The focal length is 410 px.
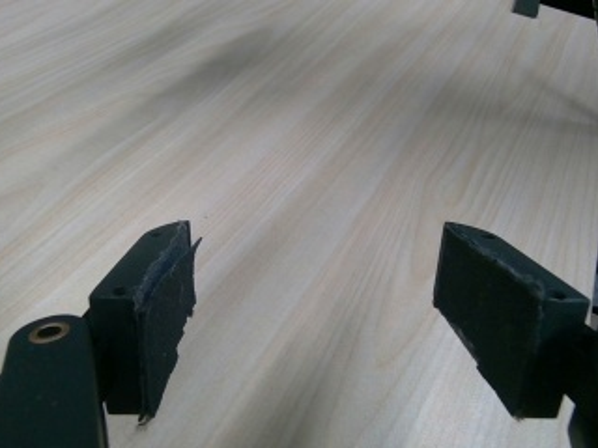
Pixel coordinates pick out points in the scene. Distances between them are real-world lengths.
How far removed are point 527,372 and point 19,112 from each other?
0.835 feet

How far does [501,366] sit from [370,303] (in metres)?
0.090

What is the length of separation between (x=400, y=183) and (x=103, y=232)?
0.479ft

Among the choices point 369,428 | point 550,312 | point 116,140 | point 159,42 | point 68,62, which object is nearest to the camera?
point 550,312

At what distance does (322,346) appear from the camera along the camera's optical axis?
0.154m

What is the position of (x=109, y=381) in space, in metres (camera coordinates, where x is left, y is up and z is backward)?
(0.033, -0.028, -0.069)

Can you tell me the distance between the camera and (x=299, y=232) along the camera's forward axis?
186mm

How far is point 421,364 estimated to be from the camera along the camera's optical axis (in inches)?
6.08

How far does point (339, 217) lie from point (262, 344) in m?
0.072

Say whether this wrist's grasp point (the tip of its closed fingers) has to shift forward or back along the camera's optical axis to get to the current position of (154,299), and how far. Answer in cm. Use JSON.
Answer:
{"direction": "back", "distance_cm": 4.2}

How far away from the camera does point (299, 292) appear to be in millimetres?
167

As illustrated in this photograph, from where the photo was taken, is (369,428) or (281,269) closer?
(369,428)

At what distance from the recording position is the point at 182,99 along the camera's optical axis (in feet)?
0.773

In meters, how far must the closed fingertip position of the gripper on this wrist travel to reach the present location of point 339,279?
0.063

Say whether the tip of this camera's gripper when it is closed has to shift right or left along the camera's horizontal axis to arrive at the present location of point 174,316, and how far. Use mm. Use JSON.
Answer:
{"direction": "left", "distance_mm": 30}

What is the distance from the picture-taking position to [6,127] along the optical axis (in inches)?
8.08

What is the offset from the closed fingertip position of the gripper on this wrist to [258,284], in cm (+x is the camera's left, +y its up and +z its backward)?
(2.1, -1.8, -5.3)

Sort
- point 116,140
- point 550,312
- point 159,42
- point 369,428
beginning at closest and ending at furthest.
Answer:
point 550,312 → point 369,428 → point 116,140 → point 159,42

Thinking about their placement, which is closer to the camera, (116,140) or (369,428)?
(369,428)

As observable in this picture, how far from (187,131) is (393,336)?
0.487ft

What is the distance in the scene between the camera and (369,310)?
166mm

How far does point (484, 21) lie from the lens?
34.8 cm

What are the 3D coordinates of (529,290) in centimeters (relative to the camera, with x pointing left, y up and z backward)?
(-4.0, -1.2, -7.2)

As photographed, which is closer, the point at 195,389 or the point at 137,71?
the point at 195,389

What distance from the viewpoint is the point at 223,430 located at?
132 millimetres

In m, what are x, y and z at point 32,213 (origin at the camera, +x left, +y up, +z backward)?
(0.119, 0.005, -0.175)

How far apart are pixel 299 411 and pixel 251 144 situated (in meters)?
0.137
